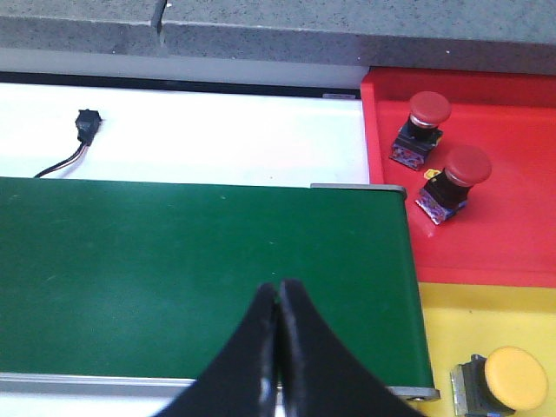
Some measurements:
(1) Suppose another picture is butted against this photo's right edge. Is the yellow tray located at (470, 319) nearer that shared border than the opposite edge?
Solution: yes
(2) Suppose the gripper grabbed at its current spot and missed the smooth yellow plastic button located at (516, 377); from the camera's view, was the smooth yellow plastic button located at (516, 377) to the left or right of the miss?
Solution: right
(3) In a top-to-bottom list of what's in the photo, would the smooth yellow plastic button located at (516, 377) be placed ahead of the red button located at (429, 106)?
Solution: no
